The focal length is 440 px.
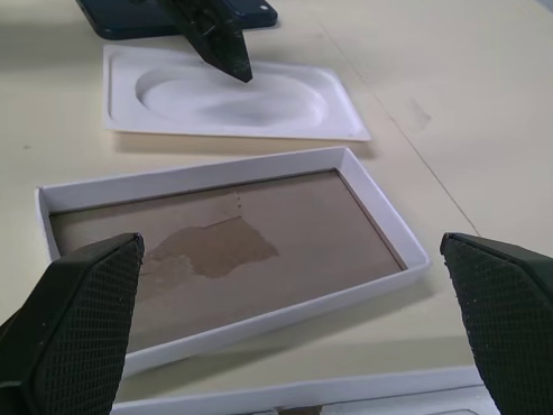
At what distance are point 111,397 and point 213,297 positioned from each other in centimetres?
12.7

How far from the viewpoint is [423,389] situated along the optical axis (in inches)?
8.02

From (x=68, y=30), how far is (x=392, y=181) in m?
0.255

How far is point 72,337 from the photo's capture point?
64 millimetres

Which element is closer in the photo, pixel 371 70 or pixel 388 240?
pixel 388 240

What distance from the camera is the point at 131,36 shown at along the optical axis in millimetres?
327

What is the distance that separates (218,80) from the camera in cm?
32.5

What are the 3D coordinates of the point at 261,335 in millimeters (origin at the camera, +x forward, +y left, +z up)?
(200, 7, -59)

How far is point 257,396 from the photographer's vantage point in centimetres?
17.3

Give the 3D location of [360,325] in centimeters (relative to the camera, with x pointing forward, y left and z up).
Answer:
(21.7, -4.1, -5.8)

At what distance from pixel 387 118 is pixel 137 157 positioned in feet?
0.651

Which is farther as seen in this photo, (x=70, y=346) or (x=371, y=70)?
(x=371, y=70)

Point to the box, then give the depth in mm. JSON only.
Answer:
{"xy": [82, 190], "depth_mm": 210}

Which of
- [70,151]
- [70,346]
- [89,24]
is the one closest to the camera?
[70,346]

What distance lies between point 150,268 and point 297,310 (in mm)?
71

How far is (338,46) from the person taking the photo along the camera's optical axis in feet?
1.355

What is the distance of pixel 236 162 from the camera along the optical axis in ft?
0.819

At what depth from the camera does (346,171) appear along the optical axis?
0.289 metres
